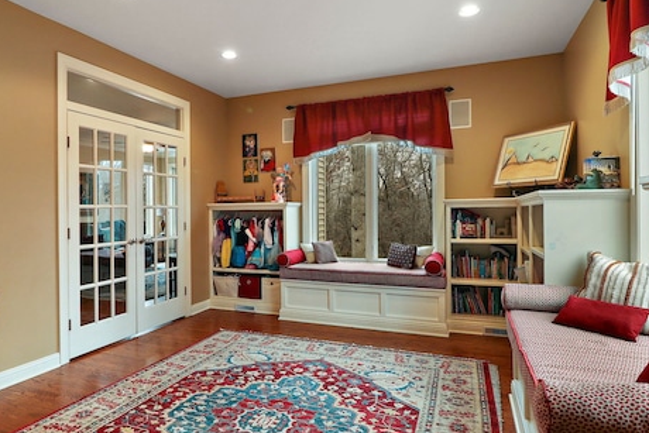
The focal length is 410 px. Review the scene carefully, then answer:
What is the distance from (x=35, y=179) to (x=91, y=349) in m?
1.43

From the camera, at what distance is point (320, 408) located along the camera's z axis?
2.33m

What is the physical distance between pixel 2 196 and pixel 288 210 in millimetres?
2703

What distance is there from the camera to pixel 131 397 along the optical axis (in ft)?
7.81

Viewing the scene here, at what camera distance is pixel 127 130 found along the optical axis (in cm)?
355

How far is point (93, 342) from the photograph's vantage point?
3.18m

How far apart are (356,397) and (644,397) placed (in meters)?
1.57

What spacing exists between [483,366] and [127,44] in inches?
150

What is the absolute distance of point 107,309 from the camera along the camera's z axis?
3342 millimetres

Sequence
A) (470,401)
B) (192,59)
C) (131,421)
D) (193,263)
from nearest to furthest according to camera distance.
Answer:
(131,421)
(470,401)
(192,59)
(193,263)

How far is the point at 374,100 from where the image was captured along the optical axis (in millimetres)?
4482

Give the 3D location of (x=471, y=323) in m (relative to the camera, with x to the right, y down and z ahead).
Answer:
(1.35, 1.00, 3.94)

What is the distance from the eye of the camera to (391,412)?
2.32m

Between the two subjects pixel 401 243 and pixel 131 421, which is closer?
pixel 131 421

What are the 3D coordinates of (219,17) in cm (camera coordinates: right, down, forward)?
(-79, -149, 296)

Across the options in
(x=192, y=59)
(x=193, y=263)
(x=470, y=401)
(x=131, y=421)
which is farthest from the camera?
(x=193, y=263)

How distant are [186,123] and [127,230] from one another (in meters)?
1.41

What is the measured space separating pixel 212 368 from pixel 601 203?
110 inches

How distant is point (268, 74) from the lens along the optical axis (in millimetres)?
4264

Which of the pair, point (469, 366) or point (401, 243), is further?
point (401, 243)

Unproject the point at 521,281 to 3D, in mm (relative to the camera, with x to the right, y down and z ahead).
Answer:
(1649, 551, 3639)

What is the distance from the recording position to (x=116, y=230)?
11.3ft

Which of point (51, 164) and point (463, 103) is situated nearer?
point (51, 164)
